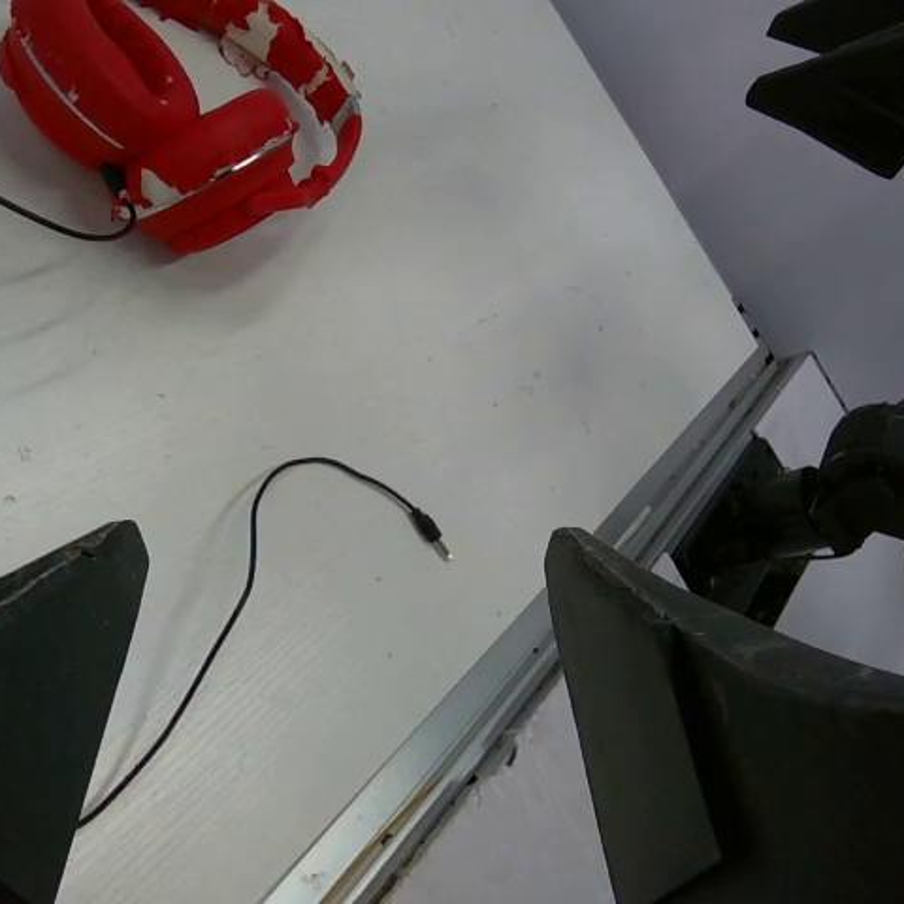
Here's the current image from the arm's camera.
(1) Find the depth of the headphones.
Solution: 28.2 cm
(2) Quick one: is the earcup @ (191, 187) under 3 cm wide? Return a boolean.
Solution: False
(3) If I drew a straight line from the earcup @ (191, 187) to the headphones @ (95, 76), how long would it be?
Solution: 5.3 cm
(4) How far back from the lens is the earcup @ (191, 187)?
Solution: 31.0 cm
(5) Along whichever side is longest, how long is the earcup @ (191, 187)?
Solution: 7.7 cm
